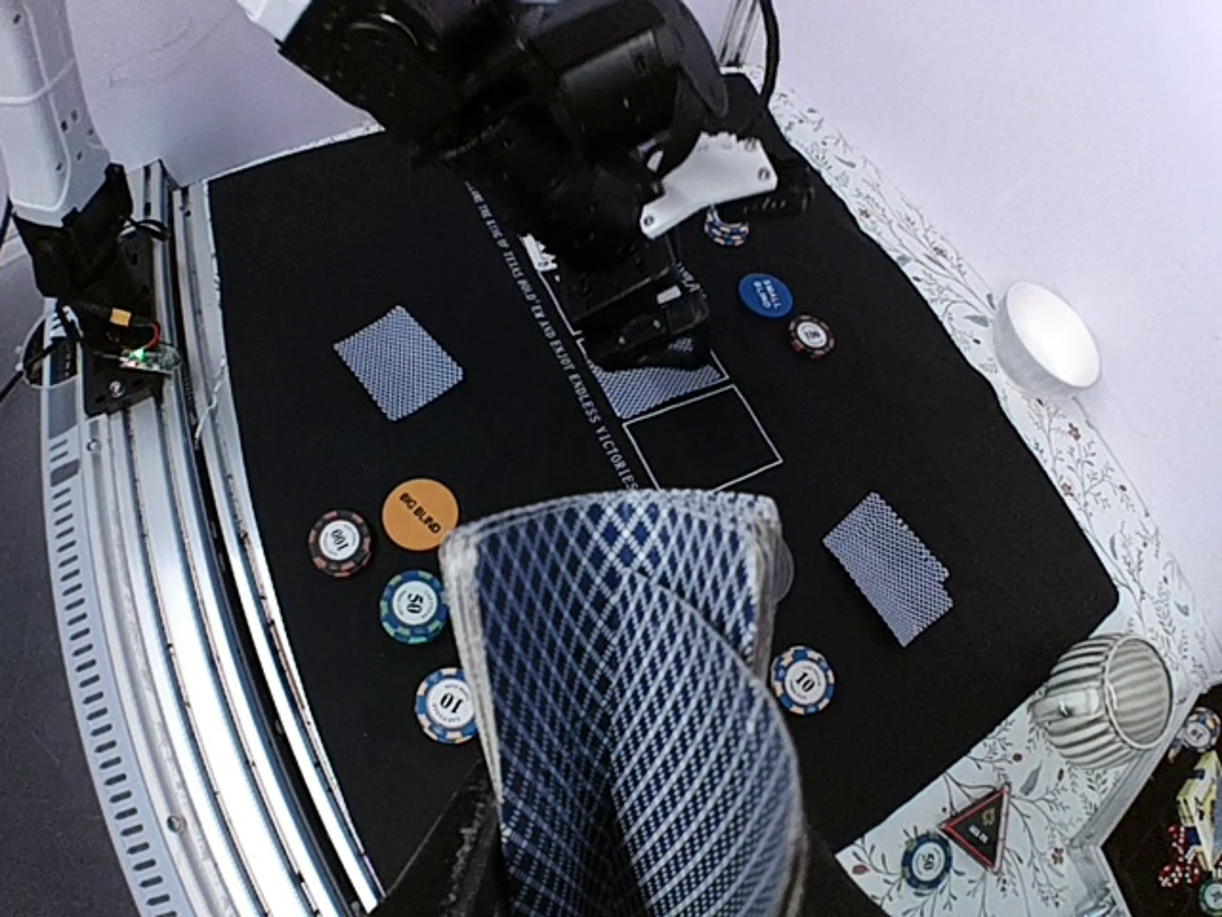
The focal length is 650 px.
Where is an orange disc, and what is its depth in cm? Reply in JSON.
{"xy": [422, 507], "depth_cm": 39.8}
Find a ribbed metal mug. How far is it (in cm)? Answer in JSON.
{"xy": [1104, 705], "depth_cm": 32.5}
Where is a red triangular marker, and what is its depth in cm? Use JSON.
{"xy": [978, 830], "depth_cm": 34.5}
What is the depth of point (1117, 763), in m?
0.324
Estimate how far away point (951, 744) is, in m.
0.374
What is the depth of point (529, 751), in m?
0.065
